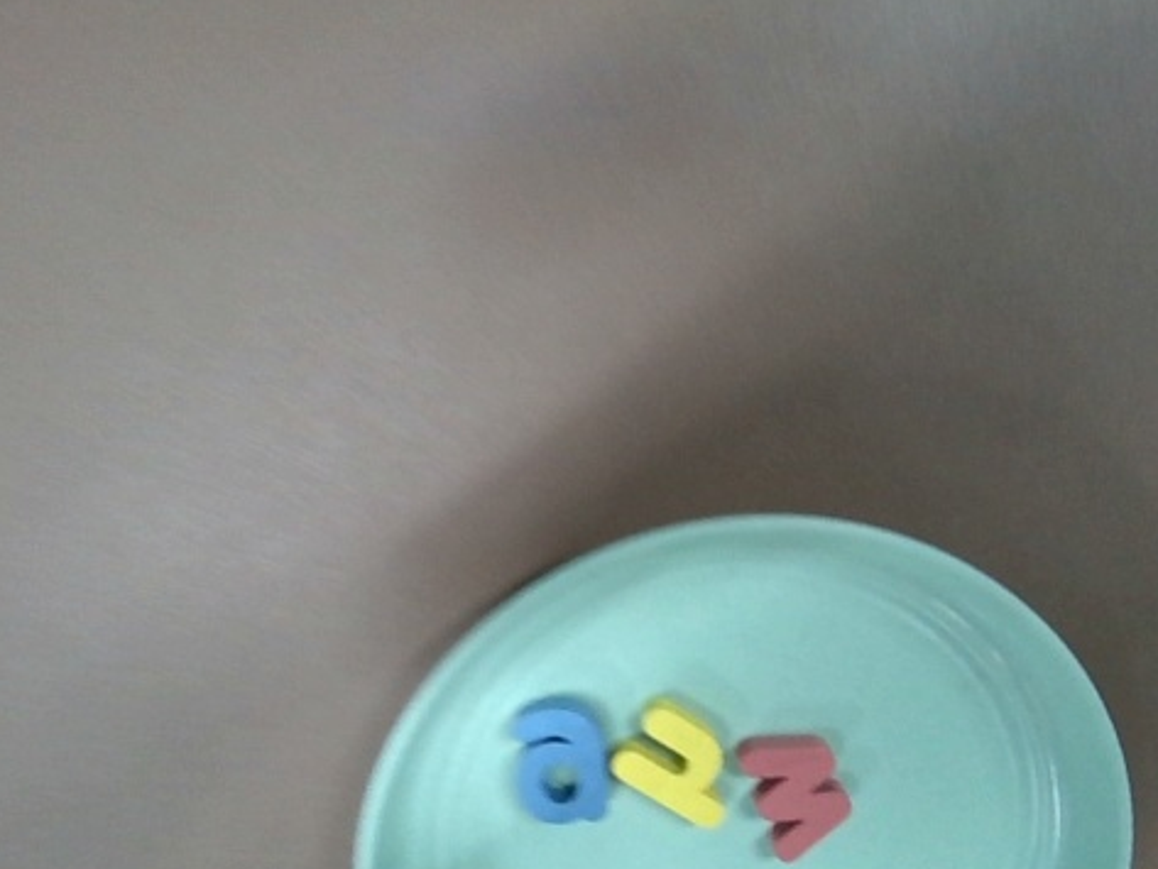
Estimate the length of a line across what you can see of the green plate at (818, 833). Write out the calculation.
Actual size ~ 19.5 cm
Edges: (358, 833), (1129, 833)
Size in pixels = 1129 - 358 = 771 px
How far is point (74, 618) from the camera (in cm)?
24.2
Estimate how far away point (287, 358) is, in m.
0.227
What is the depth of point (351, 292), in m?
0.223
